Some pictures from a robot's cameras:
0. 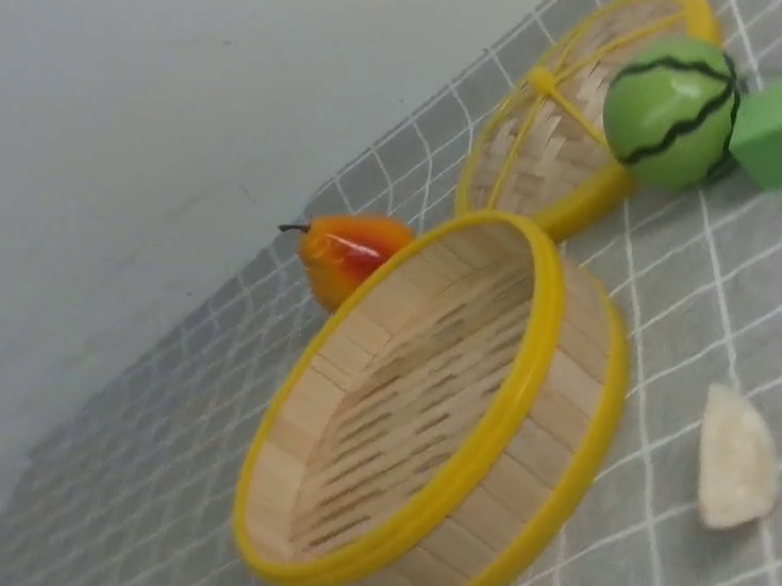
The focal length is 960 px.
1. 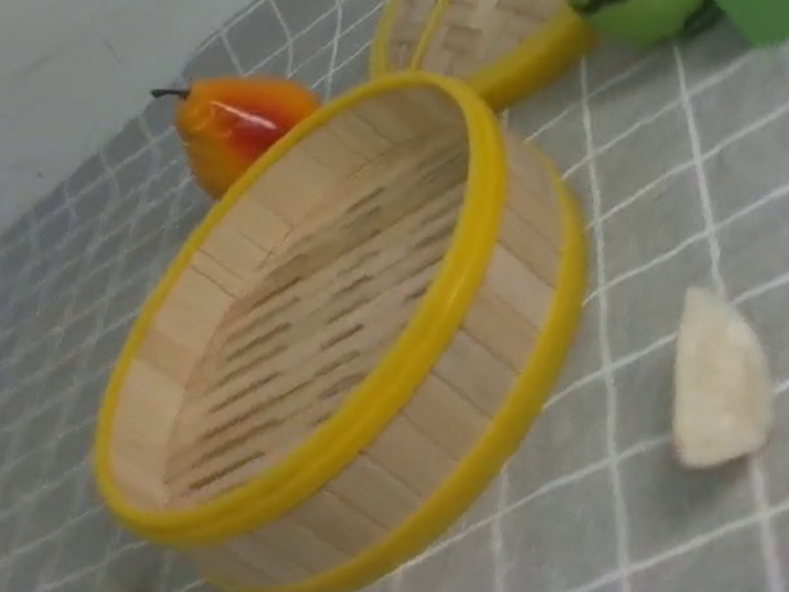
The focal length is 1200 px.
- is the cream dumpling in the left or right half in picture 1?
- right
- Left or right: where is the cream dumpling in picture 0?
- right
